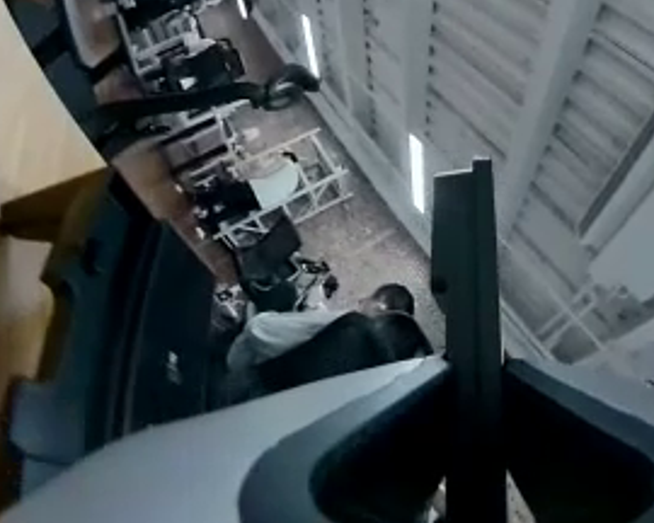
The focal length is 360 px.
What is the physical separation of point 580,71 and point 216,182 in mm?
4422

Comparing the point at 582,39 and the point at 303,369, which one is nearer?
the point at 303,369

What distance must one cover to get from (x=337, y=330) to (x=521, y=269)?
3383 millimetres

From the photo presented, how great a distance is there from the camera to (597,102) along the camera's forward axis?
181.1 centimetres

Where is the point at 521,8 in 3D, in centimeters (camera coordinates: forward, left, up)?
(197.6, -130.5, 186.1)

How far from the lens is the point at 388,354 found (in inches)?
50.10

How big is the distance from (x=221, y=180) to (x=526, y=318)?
437.7 centimetres

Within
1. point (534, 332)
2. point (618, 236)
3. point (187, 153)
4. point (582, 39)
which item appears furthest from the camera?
point (187, 153)

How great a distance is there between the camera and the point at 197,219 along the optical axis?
4.916 m

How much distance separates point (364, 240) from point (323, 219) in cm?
71.5

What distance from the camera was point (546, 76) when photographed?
1.808 meters

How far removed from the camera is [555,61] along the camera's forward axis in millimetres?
1676

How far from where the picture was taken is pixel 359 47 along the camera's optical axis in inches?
190.19

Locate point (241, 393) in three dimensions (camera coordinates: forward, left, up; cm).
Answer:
(131.2, 30.4, -44.7)

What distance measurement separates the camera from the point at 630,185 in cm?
159.8

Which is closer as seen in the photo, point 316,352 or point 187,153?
point 316,352

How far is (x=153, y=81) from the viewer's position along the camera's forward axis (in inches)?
162.62

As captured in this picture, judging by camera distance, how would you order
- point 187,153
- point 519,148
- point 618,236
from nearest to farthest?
point 618,236, point 519,148, point 187,153

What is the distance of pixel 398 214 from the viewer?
540.1 cm

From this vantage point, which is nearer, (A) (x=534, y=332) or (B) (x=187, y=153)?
(A) (x=534, y=332)

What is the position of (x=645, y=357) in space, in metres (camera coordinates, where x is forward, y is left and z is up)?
(2.627, -2.916, -1.106)

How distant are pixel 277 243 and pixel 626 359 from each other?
357.3cm

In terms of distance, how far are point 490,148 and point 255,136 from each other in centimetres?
303.4
